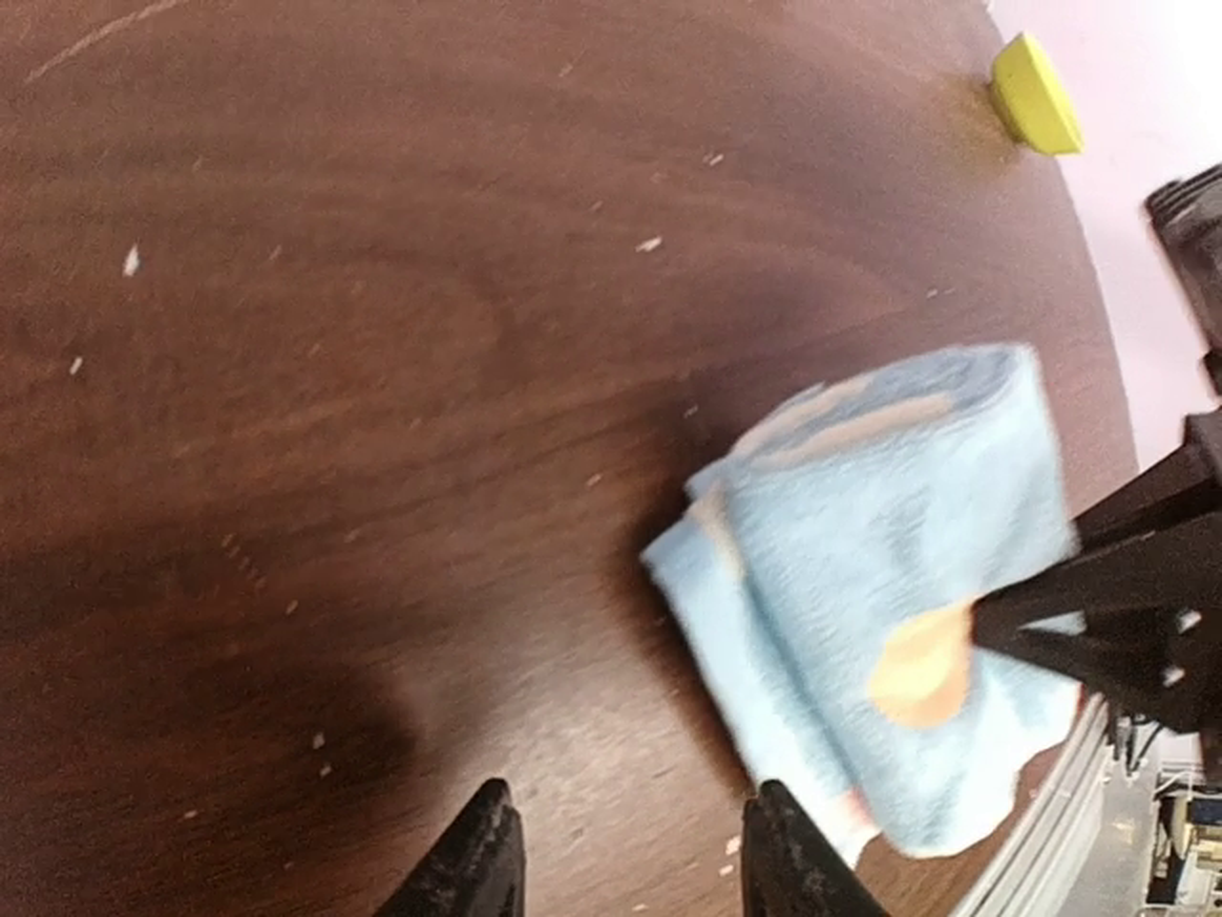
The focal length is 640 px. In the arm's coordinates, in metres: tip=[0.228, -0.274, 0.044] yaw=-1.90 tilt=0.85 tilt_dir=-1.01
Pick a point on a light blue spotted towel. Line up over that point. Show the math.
Light blue spotted towel: pixel (892, 495)
Where the gripper would land: (527, 762)
Gap right in the picture ≈ 0.053 m
Gap up in the picture ≈ 0.054 m
Picture right, in the arm's axes = (cos(yaw), sin(yaw)) = (cos(-1.90), sin(-1.90)) = (-0.323, -0.946)
Picture up, in the arm's axes = (-sin(yaw), cos(yaw)) = (0.946, -0.323)
Move = gap right · picture right + gap up · picture up = 0.053 · (-0.323, -0.946) + 0.054 · (0.946, -0.323) = (0.034, -0.068) m
New position = tip + move = (0.228, -0.274) + (0.034, -0.068) = (0.262, -0.342) m
Length of the move = √(0.034² + (-0.068)²) = 0.076 m
Lined up before the move (within 0.02 m)? 0.076 ≥ 0.02, so no
